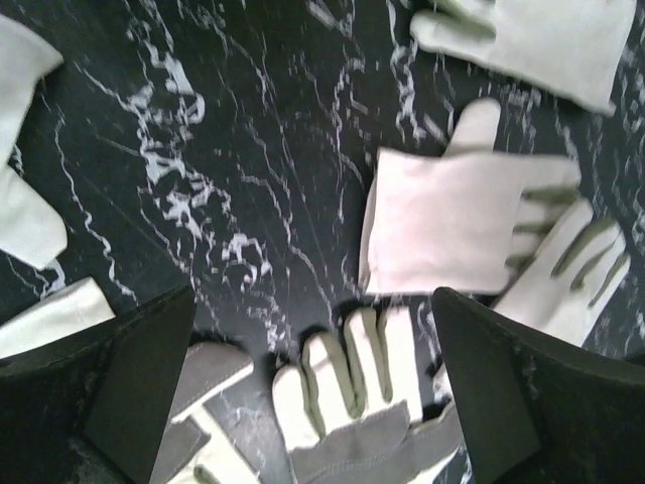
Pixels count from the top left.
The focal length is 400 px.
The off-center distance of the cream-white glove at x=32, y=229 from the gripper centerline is 18.9 cm to the left.
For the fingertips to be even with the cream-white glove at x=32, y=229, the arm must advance 9.3 cm.
